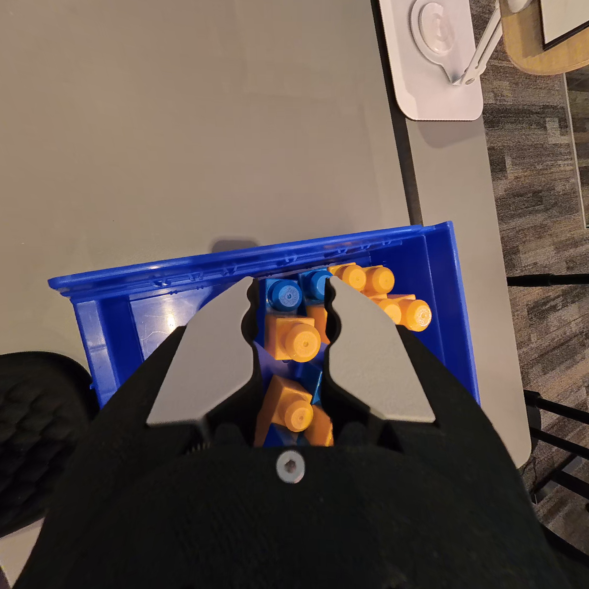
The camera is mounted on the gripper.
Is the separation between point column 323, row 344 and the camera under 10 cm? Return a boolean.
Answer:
false
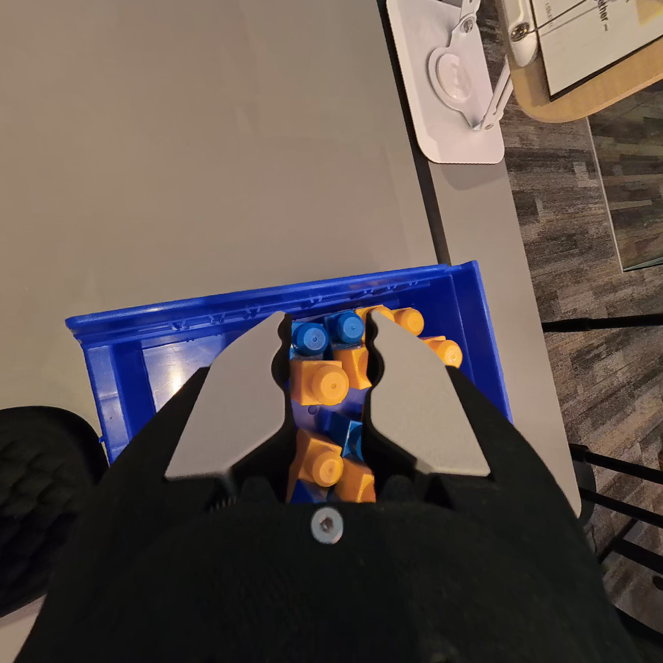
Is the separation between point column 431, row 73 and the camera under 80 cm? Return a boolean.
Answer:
true
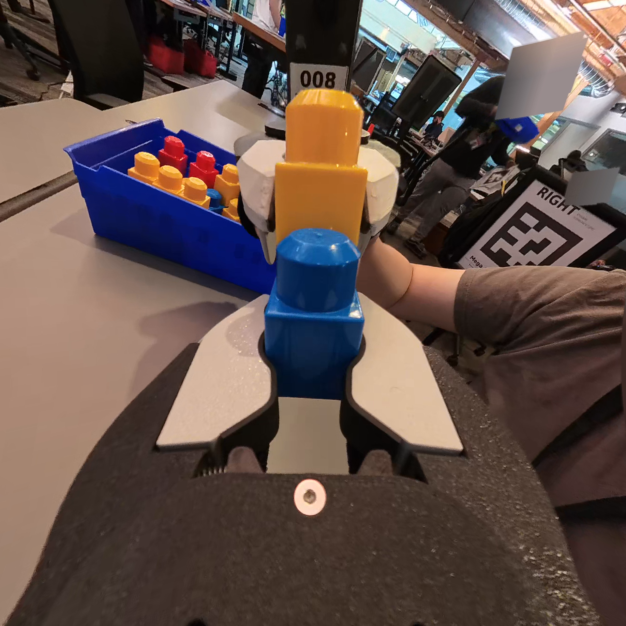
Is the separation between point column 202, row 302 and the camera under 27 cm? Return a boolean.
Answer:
false
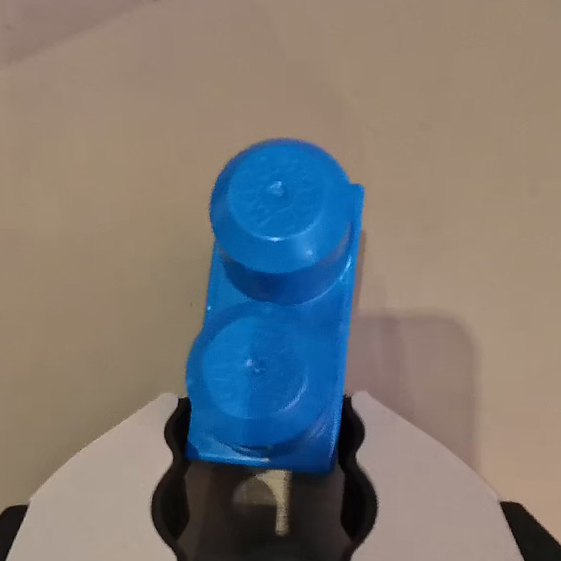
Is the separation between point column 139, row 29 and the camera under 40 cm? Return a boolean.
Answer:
true
